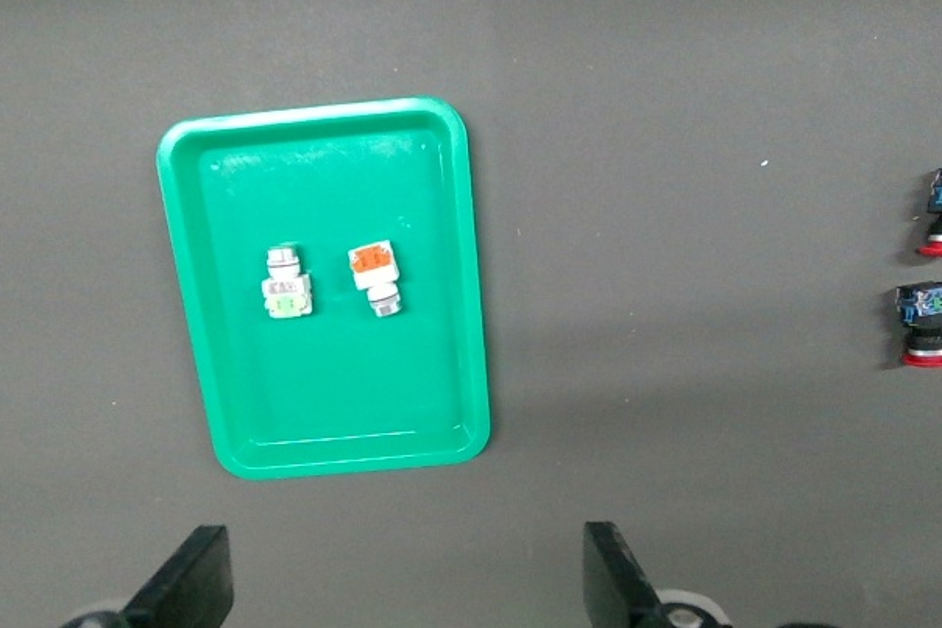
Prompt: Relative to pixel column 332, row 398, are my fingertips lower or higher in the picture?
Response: Lower

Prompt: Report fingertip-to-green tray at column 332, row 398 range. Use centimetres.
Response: Around 43.4 centimeters

